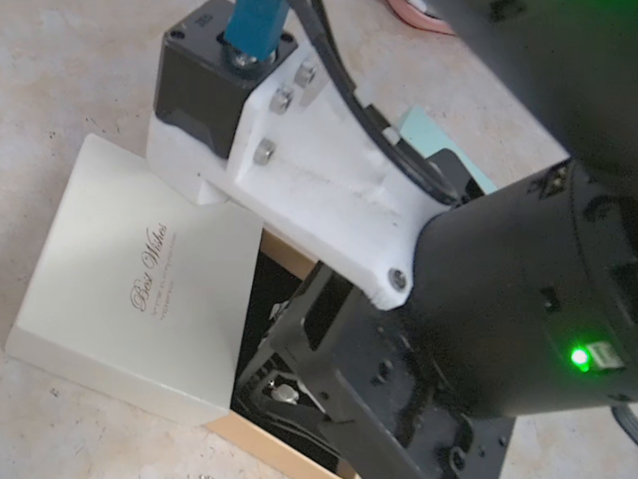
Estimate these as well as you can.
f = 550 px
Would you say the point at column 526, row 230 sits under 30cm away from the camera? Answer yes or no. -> Yes.
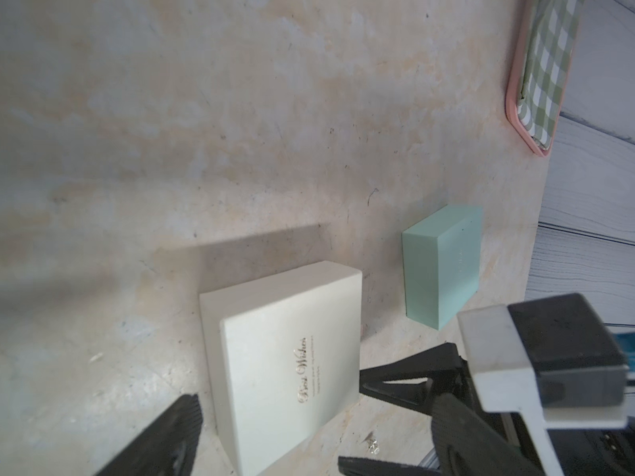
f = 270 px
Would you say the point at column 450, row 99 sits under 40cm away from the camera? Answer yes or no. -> Yes.
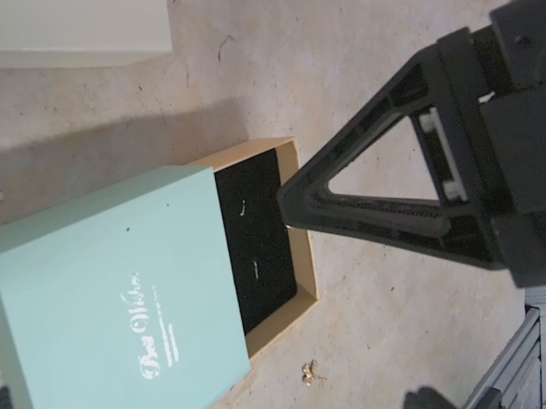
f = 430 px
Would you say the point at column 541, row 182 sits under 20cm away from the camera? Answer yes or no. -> Yes.
